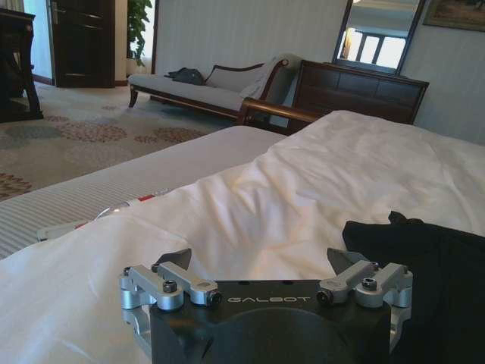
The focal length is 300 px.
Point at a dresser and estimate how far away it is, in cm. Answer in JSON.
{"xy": [329, 87], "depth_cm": 276.9}
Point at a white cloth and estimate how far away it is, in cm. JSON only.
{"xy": [263, 219], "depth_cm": 38.1}
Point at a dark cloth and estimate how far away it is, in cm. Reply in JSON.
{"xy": [440, 278], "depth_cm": 26.1}
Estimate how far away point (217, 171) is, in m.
0.963
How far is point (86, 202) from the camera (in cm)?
64.3
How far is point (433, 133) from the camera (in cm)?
129.0
